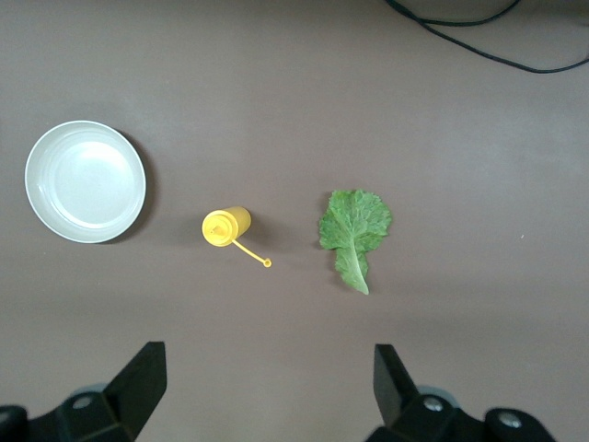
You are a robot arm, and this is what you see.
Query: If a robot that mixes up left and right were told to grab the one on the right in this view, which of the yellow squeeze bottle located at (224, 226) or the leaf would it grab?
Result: The yellow squeeze bottle.
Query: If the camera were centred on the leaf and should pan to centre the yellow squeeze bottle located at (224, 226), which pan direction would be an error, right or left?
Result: Right.
